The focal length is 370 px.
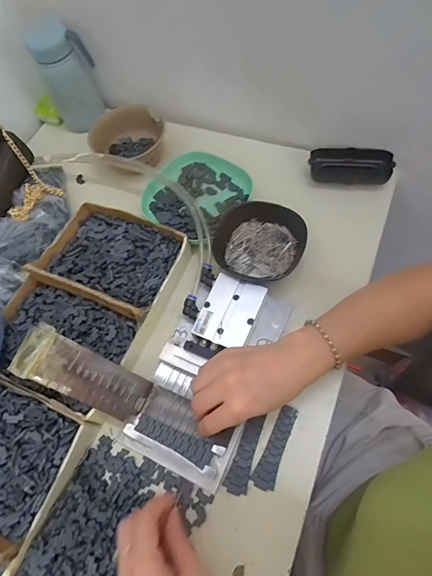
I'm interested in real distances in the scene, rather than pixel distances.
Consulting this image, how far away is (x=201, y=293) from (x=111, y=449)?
0.202 metres

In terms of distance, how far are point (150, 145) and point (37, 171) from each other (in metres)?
0.172

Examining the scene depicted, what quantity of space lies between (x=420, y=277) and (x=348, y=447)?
29.4 centimetres

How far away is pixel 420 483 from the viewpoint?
11.73 inches

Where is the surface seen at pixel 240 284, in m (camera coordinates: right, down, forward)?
(0.028, -0.004, 0.431)

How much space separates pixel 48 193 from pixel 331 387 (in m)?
0.452

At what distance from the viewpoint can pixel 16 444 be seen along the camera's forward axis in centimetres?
38.3

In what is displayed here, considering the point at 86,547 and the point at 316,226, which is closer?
the point at 86,547

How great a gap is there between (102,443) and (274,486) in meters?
0.189

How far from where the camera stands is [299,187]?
1.742 ft

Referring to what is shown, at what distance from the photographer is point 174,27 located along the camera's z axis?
51.5cm

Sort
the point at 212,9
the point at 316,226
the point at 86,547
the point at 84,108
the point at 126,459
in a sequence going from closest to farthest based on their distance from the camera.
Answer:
the point at 86,547, the point at 126,459, the point at 212,9, the point at 316,226, the point at 84,108

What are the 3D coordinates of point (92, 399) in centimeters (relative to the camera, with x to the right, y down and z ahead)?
(-12.6, 11.5, 37.7)

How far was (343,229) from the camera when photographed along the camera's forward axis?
521 mm

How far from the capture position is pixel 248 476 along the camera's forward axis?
1.223 ft

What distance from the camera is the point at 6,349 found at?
16.77 inches

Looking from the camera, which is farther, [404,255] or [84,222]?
[404,255]

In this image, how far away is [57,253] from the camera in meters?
0.483

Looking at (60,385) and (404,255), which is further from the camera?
(404,255)

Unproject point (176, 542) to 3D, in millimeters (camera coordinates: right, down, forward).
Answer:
(-31, 203, 293)

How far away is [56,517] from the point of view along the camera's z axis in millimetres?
353

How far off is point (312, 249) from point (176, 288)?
0.228m

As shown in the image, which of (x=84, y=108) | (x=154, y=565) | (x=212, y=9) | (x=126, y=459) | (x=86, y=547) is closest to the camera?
(x=154, y=565)
